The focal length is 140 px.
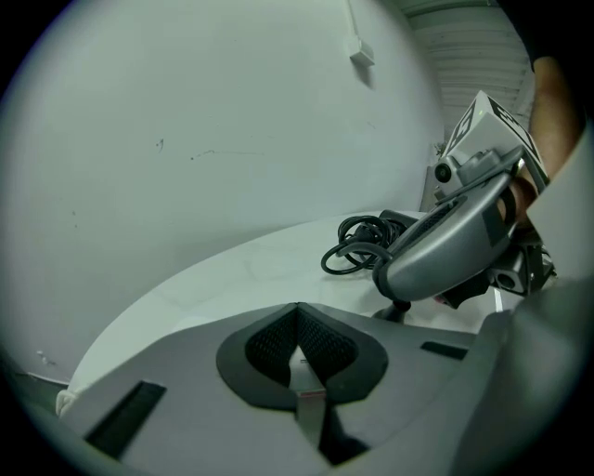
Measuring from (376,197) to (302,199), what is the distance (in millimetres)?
382

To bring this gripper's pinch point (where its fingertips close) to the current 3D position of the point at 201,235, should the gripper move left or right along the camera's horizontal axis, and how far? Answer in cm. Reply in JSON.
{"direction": "left", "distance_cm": 20.7}

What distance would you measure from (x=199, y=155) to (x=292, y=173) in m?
0.21

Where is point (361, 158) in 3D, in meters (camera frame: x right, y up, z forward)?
(0.226, 0.265, 0.414)

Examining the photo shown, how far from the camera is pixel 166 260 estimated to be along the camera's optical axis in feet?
0.79

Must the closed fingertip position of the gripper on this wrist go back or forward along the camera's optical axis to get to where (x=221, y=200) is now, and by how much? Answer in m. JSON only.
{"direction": "forward", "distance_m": 0.153}

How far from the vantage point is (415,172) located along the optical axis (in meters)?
0.70

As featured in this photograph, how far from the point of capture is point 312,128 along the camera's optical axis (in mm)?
295

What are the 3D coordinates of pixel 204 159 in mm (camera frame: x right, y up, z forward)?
(-169, 145, 217)

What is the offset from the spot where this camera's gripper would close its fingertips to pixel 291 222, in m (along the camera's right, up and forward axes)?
(-0.016, 0.091, 0.264)

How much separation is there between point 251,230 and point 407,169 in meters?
0.89

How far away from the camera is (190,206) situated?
0.23 metres

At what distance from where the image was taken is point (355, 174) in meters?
0.43

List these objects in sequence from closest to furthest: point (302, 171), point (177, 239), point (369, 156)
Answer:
point (177, 239)
point (302, 171)
point (369, 156)

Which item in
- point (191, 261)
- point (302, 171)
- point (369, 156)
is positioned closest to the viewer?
point (191, 261)

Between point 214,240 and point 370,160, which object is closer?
point 214,240

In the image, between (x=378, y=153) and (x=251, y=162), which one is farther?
(x=378, y=153)

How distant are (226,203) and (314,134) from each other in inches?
10.55

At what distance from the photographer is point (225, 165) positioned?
24.1 cm

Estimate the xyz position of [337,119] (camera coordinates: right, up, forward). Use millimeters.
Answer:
(118, 327, 315)

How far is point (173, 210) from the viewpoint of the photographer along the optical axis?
0.22 metres

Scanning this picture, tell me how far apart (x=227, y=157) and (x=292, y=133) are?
0.512ft

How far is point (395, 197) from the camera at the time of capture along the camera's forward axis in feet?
2.12

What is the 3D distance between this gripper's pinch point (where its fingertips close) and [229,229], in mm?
250

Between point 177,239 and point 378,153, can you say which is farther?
point 378,153

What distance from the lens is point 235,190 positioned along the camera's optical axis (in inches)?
10.63

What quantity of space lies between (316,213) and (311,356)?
364 mm
